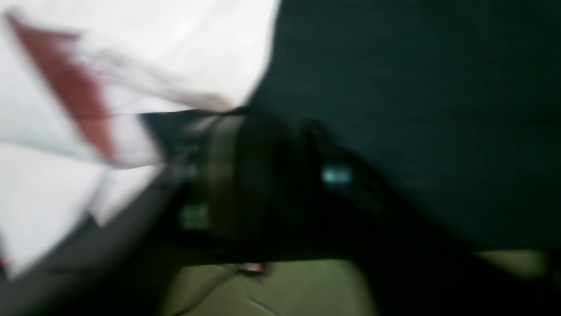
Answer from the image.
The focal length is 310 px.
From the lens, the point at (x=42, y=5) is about 18.7 cm away.
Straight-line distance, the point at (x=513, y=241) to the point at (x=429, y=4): 15.3 cm.
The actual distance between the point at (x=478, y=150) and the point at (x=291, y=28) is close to 13.1 cm.
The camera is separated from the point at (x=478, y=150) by 18.9 cm.
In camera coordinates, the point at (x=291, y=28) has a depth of 18.1 cm.
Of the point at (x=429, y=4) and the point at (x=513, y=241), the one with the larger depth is the point at (x=513, y=241).
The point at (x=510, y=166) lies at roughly 18.9 cm from the camera.
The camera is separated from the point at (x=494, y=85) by 17.8 cm.
